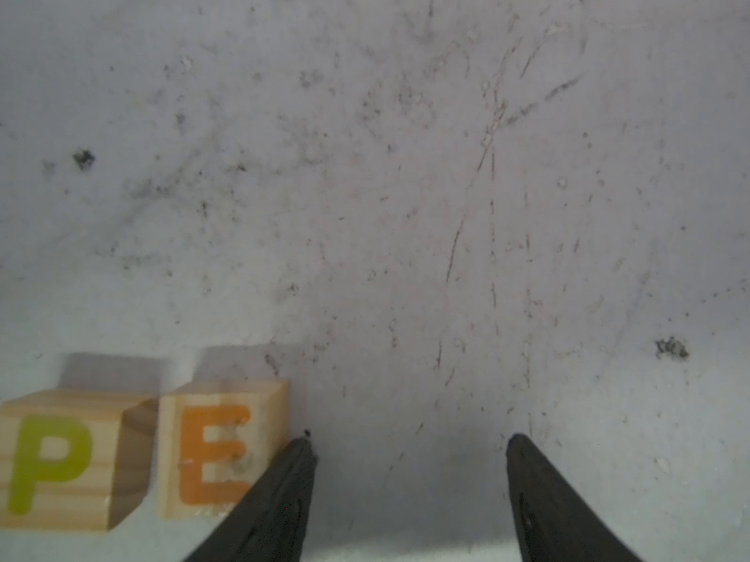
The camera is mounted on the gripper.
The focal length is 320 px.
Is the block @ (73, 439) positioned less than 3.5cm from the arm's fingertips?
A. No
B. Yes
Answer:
A
